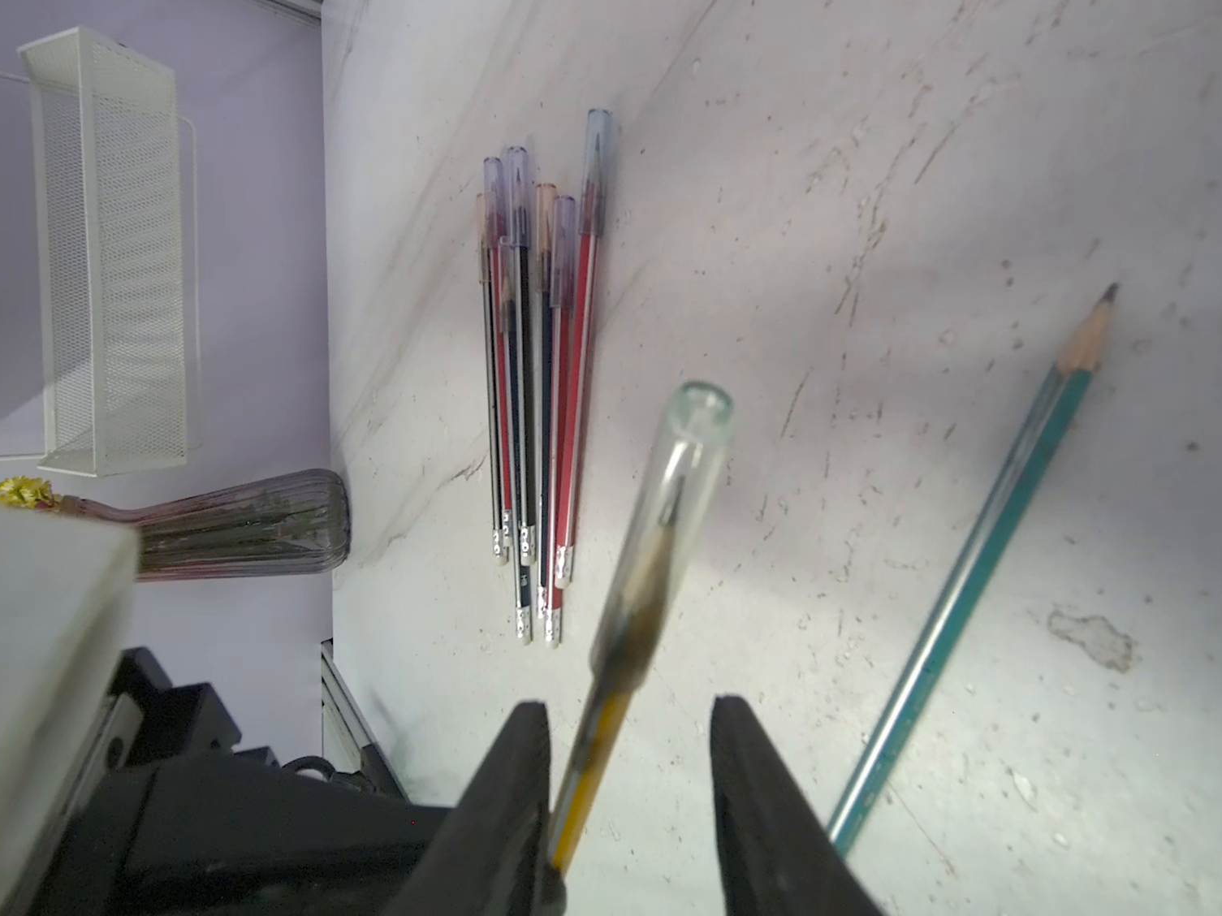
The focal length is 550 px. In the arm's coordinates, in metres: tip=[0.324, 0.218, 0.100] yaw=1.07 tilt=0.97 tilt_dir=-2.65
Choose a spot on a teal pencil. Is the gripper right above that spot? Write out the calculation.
Teal pencil: pixel (1068, 379)
Going straight down, the gripper lands at: (626, 728)
Error right in the image ~ 0.044 m
Error up in the image ~ 0.058 m
Image right, in the arm's axes = (cos(yaw), sin(yaw)) = (cos(1.07), sin(1.07)) = (0.480, 0.877)
Image up, in the arm's axes = (-sin(yaw), cos(yaw)) = (-0.877, 0.480)
Move = error right * image right + error up * image up = 0.044 * (0.480, 0.877) + 0.058 * (-0.877, 0.480) = (-0.030, 0.066) m
Target = tip + move = (0.324, 0.218) + (-0.030, 0.066) = (0.294, 0.284) m
Length of the move = sqrt((-0.030)**2 + 0.066**2) = 0.072 m
Lined up (within 0.02 m)? 0.072 >= 0.02, so no
